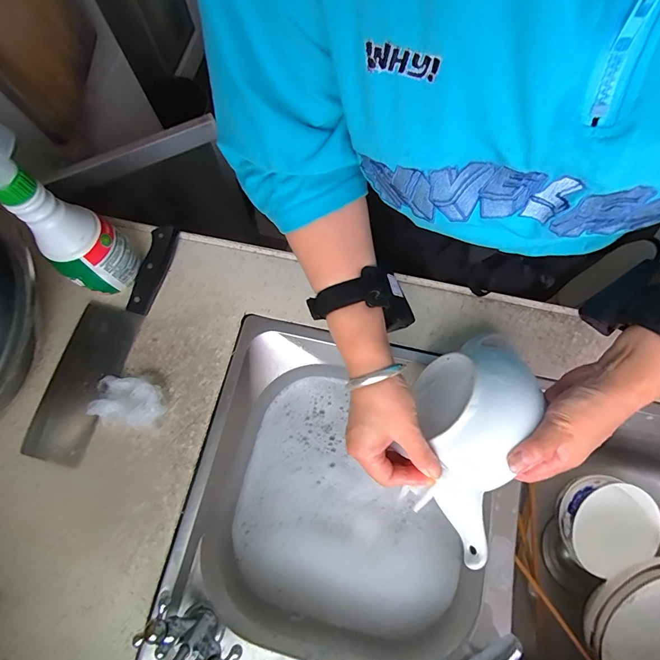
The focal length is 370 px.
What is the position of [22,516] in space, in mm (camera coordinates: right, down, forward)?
(-323, 196, 392)

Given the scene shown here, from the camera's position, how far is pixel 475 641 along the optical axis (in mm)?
372

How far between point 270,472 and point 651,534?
0.507 m

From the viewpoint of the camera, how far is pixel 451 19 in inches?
6.58

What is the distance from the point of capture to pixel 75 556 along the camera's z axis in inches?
14.89

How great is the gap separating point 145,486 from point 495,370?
374mm

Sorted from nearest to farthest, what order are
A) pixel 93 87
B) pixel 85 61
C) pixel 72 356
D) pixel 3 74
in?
1. pixel 72 356
2. pixel 3 74
3. pixel 85 61
4. pixel 93 87

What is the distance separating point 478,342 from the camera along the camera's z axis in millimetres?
402

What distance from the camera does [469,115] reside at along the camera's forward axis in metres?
0.196

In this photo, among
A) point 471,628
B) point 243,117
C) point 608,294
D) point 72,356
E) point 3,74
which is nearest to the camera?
point 243,117

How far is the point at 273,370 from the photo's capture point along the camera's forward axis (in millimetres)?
462

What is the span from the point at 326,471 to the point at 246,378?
16.6 cm

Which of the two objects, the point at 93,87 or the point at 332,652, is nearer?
the point at 332,652

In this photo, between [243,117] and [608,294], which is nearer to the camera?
[243,117]

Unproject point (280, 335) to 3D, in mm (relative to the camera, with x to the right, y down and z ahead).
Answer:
(-60, 7, 458)

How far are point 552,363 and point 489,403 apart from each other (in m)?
0.174

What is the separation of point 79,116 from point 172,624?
0.895 meters

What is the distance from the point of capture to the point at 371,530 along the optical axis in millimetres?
467

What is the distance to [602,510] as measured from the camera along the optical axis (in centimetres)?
49.1

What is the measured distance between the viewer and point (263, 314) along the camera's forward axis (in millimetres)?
463

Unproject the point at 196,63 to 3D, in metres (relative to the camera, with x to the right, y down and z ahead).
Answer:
(-0.618, -1.238, 1.737)

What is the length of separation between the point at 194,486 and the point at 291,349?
18.5 cm

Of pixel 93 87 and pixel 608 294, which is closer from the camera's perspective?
pixel 608 294
